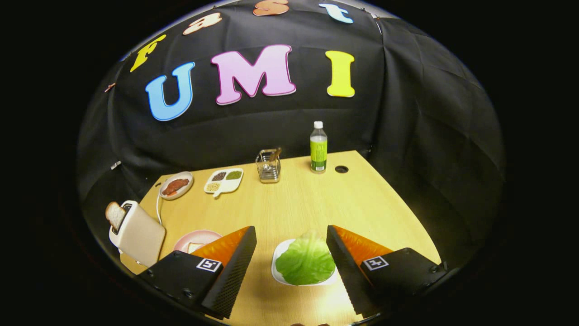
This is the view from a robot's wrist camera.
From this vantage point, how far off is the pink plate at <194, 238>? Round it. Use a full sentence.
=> The camera is separated from the pink plate at <194, 238> by 30 centimeters.
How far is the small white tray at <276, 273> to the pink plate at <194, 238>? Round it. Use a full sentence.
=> distance from the small white tray at <276, 273> to the pink plate at <194, 238> is roughly 25 centimeters
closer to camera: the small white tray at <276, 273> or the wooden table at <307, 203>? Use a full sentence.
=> Between the small white tray at <276, 273> and the wooden table at <307, 203>, the one that comes first in depth is the small white tray.
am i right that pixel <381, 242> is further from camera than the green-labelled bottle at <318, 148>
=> No.
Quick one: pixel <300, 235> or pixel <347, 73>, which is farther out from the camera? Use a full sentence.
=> Between pixel <347, 73> and pixel <300, 235>, the object deeper in the scene is pixel <347, 73>.
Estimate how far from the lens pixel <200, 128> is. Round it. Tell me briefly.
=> In camera coordinates, pixel <200, 128> has a depth of 60 centimeters.
